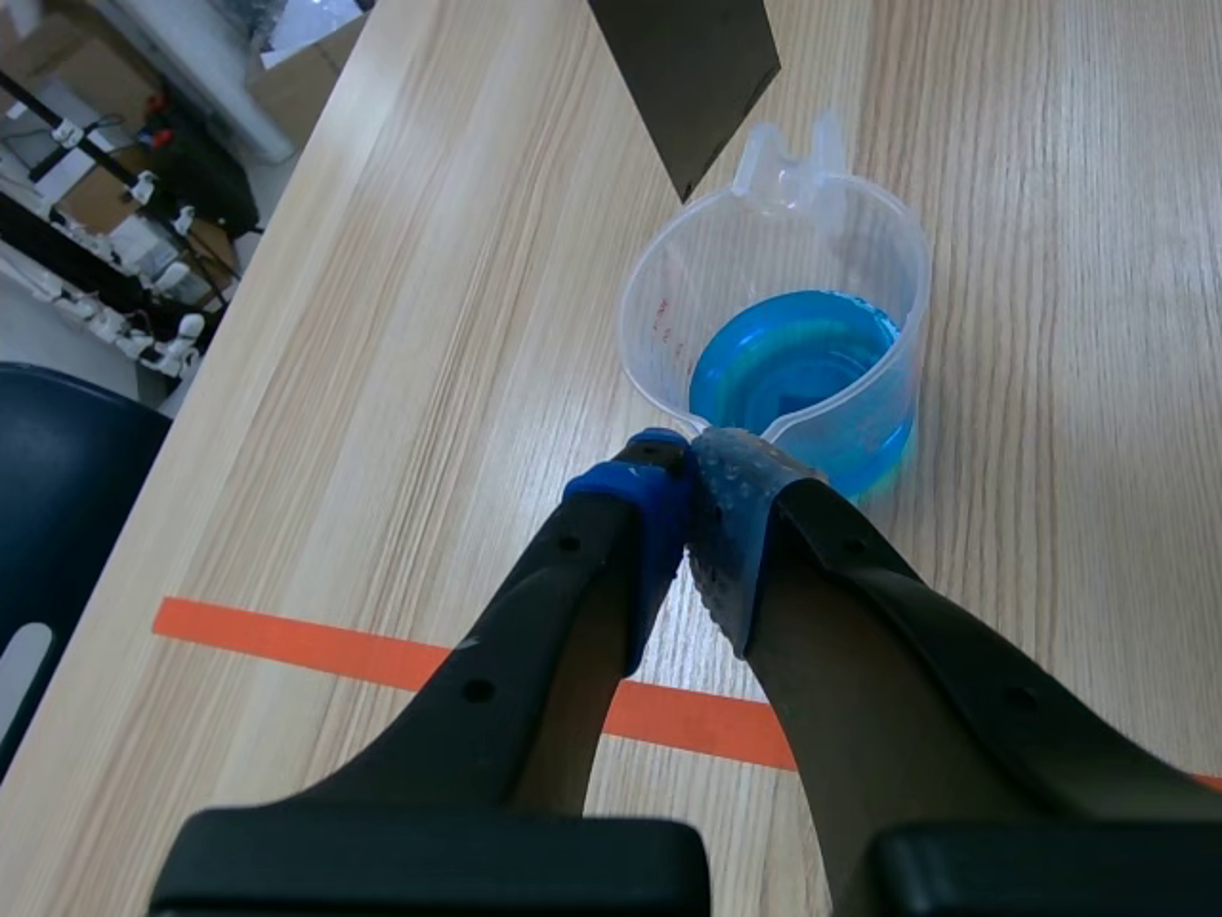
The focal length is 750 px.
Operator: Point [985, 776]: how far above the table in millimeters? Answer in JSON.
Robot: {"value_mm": 187}
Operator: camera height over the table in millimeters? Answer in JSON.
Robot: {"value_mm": 260}
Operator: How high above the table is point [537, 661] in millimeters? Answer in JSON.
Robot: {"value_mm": 197}
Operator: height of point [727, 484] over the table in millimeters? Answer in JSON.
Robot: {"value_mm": 162}
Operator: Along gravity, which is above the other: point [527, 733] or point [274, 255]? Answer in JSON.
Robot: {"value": "point [527, 733]"}
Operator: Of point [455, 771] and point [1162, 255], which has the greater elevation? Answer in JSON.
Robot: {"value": "point [455, 771]"}
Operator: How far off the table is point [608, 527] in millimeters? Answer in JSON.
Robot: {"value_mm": 180}
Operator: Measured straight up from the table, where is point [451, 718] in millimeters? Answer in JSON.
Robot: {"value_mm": 203}
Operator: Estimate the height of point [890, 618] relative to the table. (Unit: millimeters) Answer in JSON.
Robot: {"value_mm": 181}
